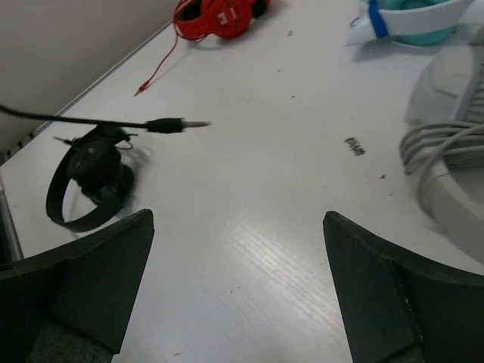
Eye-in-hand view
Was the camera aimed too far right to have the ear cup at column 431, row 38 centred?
no
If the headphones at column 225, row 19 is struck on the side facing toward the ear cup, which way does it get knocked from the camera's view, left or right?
left
